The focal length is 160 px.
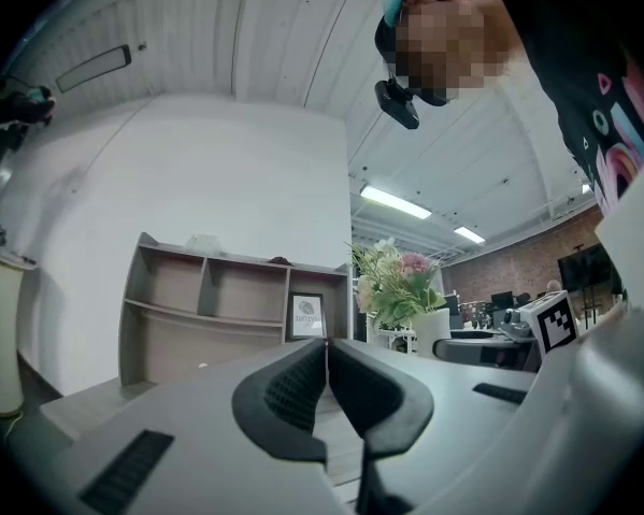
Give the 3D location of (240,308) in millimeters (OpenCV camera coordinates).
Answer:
(-378, 231, 686)

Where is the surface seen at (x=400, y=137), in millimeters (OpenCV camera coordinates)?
(969, -1521, 1651)

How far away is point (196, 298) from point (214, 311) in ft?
0.350

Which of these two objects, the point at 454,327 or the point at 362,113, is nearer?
the point at 362,113

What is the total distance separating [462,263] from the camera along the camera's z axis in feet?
13.194

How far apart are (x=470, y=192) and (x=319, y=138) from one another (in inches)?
113.28

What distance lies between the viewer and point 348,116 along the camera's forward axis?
4.932 ft

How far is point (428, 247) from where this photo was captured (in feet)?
12.615

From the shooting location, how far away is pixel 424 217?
2.341 meters

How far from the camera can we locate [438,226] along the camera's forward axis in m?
3.119

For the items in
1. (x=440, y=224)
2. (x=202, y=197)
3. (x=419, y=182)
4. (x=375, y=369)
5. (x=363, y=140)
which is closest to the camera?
(x=375, y=369)

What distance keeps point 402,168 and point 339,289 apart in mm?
2233

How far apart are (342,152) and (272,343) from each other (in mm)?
1523

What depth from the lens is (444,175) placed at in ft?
6.706

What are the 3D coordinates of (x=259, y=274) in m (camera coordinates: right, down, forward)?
(-0.302, 0.082, 0.757)

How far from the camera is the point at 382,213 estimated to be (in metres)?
3.001

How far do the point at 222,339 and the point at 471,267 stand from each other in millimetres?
5777

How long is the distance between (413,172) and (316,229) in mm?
2162

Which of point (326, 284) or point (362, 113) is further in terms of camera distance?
point (362, 113)

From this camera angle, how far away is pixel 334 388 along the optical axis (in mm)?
91

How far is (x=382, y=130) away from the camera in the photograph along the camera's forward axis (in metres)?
1.619

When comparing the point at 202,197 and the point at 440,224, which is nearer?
the point at 202,197

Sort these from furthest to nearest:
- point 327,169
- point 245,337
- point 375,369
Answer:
point 327,169, point 245,337, point 375,369
